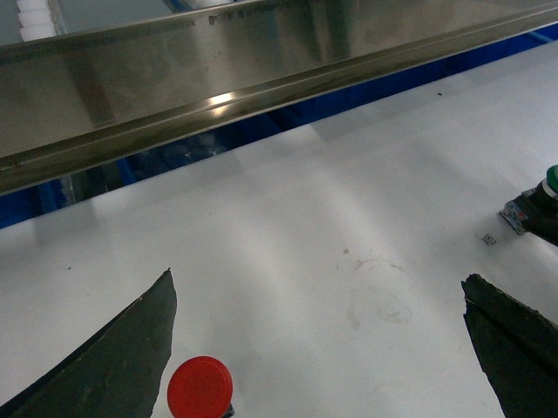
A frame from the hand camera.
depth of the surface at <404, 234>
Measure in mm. Close to 363 millimeters.
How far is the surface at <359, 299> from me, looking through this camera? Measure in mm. It's about 321 millimeters away.
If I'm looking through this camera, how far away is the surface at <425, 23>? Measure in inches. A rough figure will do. 14 inches or so.
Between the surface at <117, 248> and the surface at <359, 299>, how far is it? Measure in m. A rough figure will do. Straight line: 0.23 meters.
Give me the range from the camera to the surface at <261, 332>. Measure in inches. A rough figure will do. The camera is 12 inches from the surface at <261, 332>.
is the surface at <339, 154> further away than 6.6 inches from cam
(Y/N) Y.
